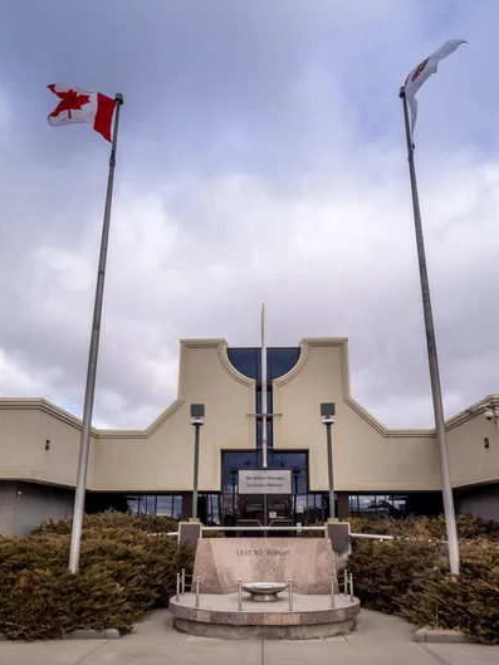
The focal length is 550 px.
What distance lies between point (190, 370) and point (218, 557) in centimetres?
1448

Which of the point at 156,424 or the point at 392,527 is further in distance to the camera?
the point at 156,424

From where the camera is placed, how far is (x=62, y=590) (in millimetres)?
9759

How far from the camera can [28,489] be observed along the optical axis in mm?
20881

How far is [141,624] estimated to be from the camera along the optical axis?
11150 millimetres

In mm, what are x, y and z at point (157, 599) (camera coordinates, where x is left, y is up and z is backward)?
(2222, -6463, -13022)

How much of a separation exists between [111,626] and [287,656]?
3436 millimetres

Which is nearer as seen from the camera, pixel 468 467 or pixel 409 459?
pixel 468 467

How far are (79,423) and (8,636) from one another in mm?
15288

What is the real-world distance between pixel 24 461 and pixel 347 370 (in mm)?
15211

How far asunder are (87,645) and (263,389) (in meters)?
18.1

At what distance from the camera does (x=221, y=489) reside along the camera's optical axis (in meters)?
25.8

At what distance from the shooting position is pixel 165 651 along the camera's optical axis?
8730 mm

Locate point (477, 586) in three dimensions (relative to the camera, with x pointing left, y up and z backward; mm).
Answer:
(-3975, -4444, -9408)

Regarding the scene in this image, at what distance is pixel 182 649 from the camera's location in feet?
29.3

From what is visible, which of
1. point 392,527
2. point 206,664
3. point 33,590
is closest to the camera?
point 206,664

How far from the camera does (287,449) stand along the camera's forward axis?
25.9 meters

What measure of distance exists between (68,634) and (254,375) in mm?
18661

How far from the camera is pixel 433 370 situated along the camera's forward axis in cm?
1138

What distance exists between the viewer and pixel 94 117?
1313 cm

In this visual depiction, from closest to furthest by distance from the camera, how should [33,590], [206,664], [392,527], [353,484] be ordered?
[206,664] < [33,590] < [392,527] < [353,484]

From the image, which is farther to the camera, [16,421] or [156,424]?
[156,424]

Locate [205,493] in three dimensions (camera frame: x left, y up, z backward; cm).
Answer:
(215, -789, -2646)
